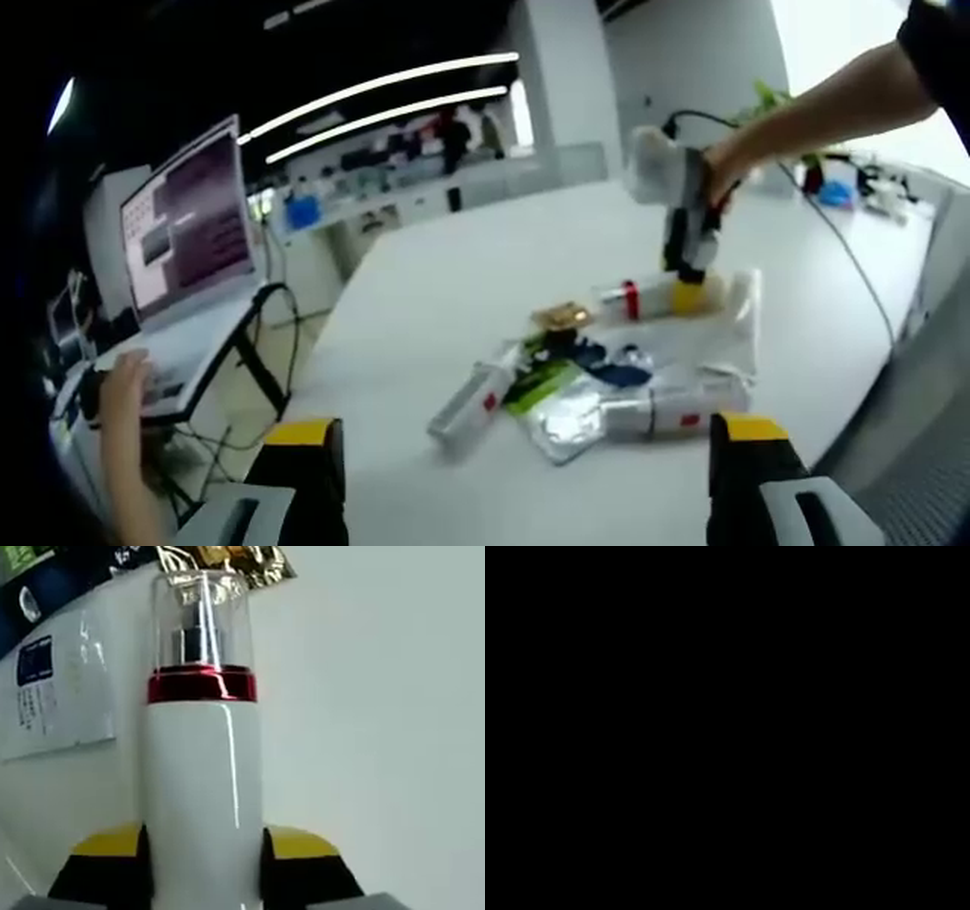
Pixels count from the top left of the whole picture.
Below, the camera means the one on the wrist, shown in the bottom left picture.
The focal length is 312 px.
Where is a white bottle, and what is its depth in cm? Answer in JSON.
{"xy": [201, 808], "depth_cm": 8.6}
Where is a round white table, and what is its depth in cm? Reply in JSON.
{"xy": [437, 601], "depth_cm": 15.2}
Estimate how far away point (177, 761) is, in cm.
9.0
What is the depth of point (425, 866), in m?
0.119
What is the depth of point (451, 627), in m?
0.148
